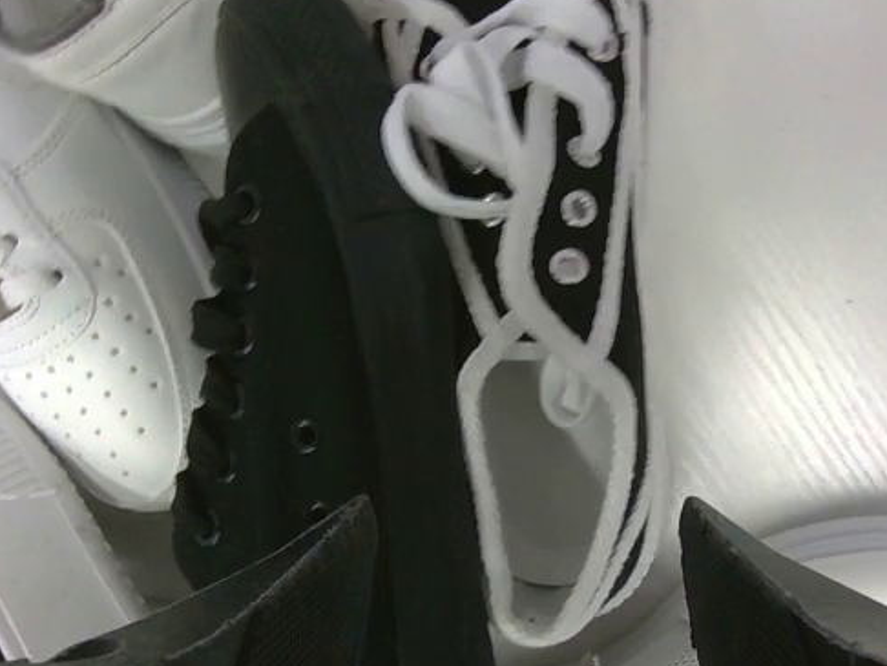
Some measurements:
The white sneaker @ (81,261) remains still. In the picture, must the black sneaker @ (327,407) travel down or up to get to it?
up

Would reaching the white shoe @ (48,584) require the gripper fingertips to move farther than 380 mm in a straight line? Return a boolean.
false

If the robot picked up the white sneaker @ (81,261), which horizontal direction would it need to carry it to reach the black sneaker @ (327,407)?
right

